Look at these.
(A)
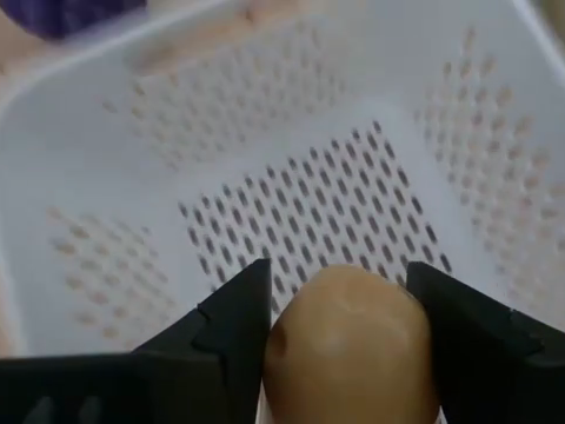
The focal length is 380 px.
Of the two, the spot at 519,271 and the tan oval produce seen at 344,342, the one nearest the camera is the tan oval produce seen at 344,342.
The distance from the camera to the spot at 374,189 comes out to 171 mm.
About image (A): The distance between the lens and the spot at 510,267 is 151 mm.
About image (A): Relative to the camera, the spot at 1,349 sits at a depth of 179 mm.
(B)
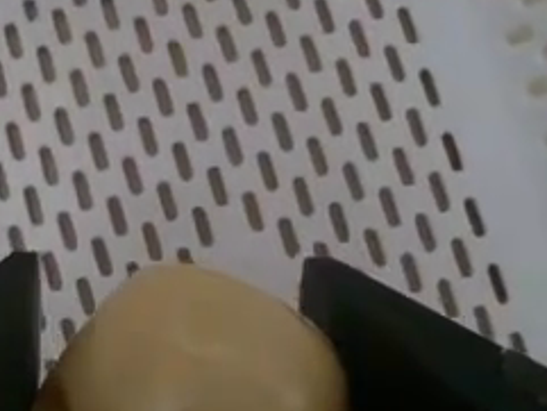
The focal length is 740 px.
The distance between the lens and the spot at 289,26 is 159 mm.
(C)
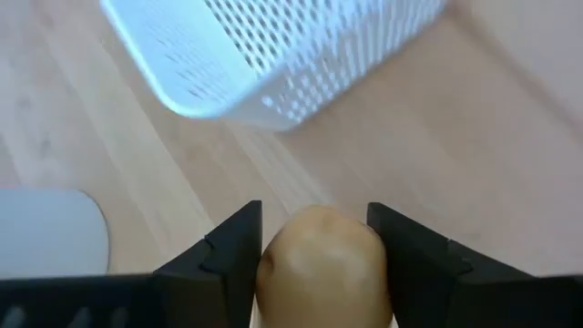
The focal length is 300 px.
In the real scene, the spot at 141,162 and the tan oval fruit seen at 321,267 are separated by 192 mm, point to point.
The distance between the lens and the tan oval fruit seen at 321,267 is 84 mm.
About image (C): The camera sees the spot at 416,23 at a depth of 156 mm.
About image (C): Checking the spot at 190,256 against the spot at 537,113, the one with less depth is the spot at 190,256.
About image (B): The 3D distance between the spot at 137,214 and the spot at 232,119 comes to 28 mm.
